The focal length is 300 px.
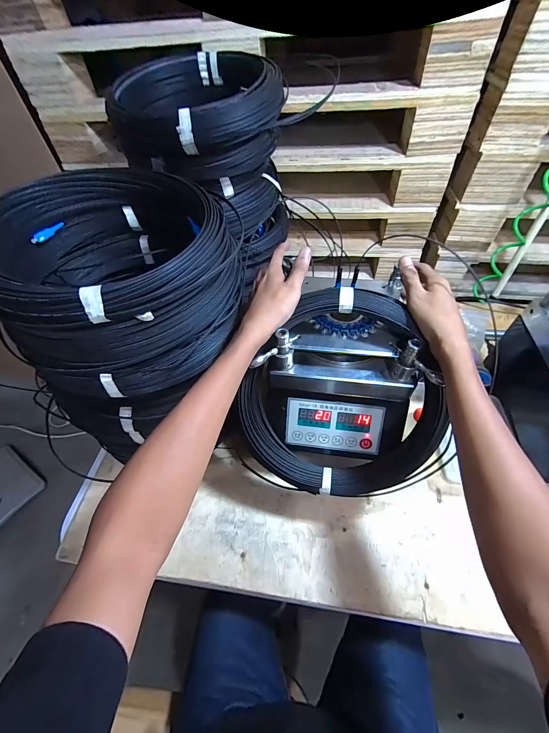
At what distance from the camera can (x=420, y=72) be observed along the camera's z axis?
612mm

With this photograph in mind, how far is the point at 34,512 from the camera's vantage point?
1.518 metres

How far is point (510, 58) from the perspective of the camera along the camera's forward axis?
0.583m

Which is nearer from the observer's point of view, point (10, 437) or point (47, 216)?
point (47, 216)

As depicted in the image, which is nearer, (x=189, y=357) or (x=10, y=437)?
(x=189, y=357)

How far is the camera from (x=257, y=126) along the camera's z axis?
19.92 inches

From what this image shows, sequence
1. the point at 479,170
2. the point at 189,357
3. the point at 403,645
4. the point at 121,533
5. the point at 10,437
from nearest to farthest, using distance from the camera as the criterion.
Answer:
the point at 121,533 < the point at 189,357 < the point at 403,645 < the point at 479,170 < the point at 10,437

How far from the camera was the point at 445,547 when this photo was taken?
500 millimetres

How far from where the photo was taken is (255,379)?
45.2cm

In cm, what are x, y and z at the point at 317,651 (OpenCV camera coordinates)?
(14.1, 93.5, 97.5)

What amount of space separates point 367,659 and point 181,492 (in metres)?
0.516

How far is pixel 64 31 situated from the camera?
65.5cm

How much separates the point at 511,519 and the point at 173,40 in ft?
3.233

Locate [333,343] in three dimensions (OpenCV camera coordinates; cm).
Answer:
(8.6, -3.3, 43.1)

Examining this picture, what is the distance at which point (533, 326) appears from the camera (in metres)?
0.517

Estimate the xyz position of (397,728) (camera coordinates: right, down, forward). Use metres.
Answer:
(0.170, 0.499, 0.411)

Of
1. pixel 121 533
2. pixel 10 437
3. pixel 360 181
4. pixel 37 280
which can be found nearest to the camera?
pixel 121 533

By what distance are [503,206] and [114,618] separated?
3.486 feet

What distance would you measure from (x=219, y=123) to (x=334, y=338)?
38.9 cm

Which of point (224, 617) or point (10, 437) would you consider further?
point (10, 437)

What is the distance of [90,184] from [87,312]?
26.6cm

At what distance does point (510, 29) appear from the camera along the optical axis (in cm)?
59.3

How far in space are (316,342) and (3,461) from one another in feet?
6.045
